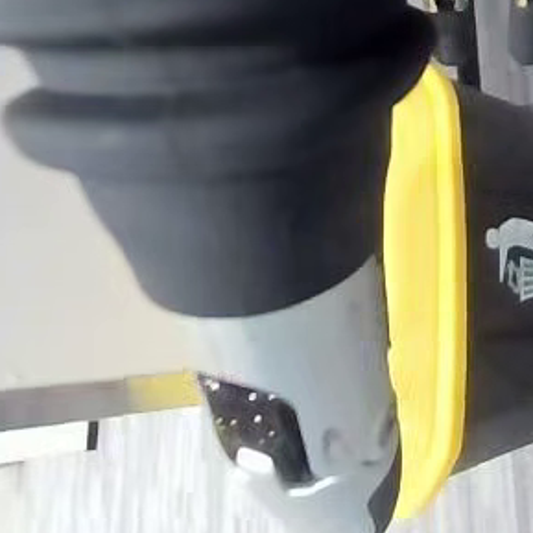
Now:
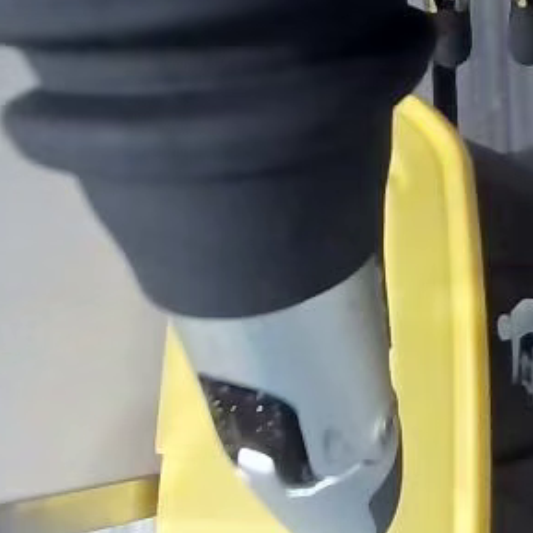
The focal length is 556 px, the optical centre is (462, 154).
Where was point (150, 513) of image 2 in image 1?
hidden
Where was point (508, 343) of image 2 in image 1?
[495, 251]
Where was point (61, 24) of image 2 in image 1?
on the gripper
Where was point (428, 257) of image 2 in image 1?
[419, 178]
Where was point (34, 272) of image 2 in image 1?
hidden
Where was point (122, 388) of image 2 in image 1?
hidden
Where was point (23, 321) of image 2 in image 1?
[120, 270]
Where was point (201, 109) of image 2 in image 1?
on the gripper
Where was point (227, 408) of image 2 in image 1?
on the gripper
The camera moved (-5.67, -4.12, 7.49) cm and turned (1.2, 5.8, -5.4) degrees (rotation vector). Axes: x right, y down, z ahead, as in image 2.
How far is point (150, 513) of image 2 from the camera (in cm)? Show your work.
Match in image 1: hidden, so can't triangulate
Depth by eye ≈ 46.3 cm
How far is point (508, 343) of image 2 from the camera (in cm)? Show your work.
Match in image 1: (495, 251)
Lens distortion: small
With the camera's turn undone = (495, 251) rotated by (-1.2, -5.8, 5.4) degrees = (429, 263)
Shift in y = 263 - 343 = -80 px
Pixels from centre = 263 - 154 = 109 px
Depth = (focal length · move down - pixels from centre · move ahead) / shift = (556 · (-4.12) - 109 · 7.49) / (-80) = (-2290.72 - 816.41) / (-80) = -3107.13 / (-80) = 38.8 cm
